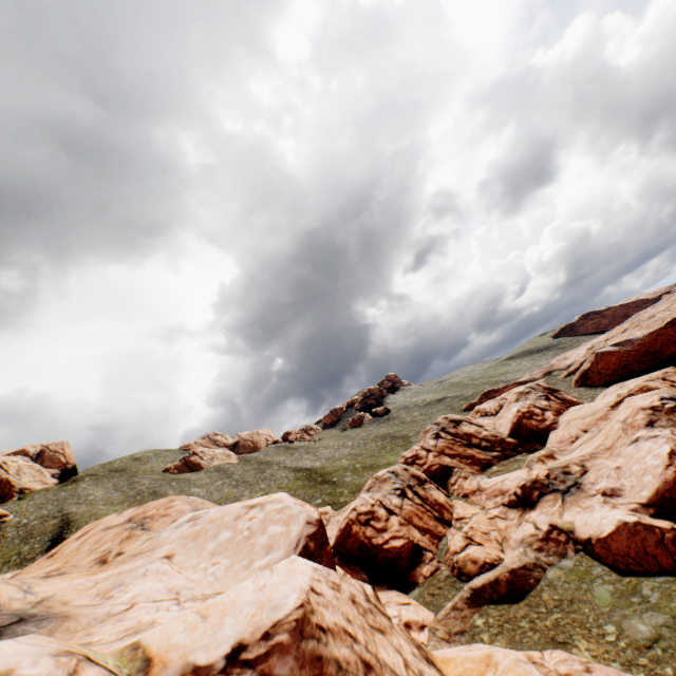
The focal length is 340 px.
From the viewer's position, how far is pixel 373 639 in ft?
31.5

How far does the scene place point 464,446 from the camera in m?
47.9

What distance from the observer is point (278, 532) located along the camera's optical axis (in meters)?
15.4

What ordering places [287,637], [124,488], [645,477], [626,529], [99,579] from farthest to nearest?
[124,488] → [645,477] → [626,529] → [99,579] → [287,637]

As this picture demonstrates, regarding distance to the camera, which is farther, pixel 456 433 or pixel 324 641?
pixel 456 433

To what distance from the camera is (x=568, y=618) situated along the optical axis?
69.3 feet

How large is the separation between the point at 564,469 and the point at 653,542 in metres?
10.9

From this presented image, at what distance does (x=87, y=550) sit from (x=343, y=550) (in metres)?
21.7

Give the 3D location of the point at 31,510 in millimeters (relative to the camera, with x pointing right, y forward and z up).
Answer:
(-60143, 66250, -33850)

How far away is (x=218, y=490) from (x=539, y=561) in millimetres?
59278

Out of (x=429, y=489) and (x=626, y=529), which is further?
(x=429, y=489)

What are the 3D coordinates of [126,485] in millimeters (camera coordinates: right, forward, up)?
(-47501, 75812, -33050)

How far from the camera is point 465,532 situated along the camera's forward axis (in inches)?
1236

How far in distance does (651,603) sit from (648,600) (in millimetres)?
254

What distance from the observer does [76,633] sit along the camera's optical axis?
10227mm

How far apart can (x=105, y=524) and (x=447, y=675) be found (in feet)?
67.7

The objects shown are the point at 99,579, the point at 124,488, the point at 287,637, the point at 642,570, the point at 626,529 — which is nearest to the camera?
the point at 287,637

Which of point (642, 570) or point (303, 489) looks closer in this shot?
point (642, 570)

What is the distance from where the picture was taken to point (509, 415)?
50938 mm

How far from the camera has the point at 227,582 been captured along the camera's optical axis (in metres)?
13.5

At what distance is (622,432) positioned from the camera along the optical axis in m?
31.8

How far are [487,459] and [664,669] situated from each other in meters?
29.4

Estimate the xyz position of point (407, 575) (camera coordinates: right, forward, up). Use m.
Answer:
(6.20, 30.30, -21.26)
